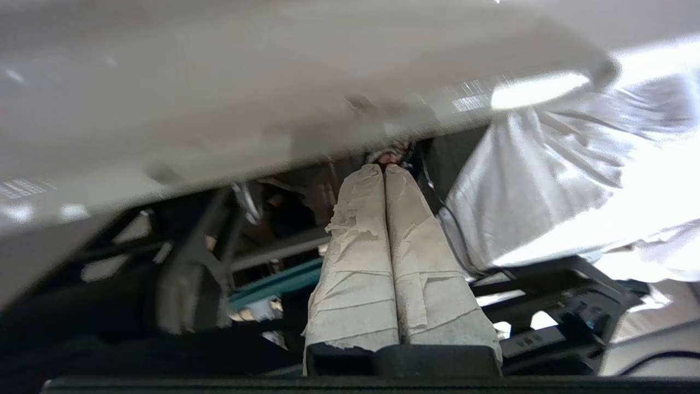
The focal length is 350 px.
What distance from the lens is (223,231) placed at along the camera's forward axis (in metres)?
0.488

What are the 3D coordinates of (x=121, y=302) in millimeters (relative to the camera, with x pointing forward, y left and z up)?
(301, 200, -89)

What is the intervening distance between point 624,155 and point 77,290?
26.61 inches

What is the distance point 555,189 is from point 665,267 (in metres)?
0.818

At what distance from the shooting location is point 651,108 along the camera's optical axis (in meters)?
0.498

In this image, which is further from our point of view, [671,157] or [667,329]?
[667,329]

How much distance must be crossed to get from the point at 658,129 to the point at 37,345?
2.438 feet

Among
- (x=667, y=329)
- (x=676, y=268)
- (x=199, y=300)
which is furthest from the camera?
(x=667, y=329)

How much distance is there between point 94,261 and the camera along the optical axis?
1.291 ft

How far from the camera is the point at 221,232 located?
48.1cm

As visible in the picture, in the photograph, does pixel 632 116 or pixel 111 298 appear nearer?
pixel 111 298

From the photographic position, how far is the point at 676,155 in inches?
19.24

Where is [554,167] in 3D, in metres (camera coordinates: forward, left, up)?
(0.579, -0.335, 0.054)

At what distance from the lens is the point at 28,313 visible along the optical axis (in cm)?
30.1

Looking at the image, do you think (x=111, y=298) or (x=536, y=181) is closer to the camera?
(x=111, y=298)

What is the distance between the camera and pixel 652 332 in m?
1.747

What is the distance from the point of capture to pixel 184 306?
0.329m

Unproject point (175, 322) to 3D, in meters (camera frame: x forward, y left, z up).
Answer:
(0.310, 0.157, -0.109)

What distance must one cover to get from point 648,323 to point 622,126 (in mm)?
1842

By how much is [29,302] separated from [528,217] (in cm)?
75.1

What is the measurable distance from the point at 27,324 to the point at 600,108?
718 mm

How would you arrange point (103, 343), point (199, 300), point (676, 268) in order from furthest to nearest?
point (676, 268)
point (199, 300)
point (103, 343)

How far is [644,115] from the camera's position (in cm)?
49.5
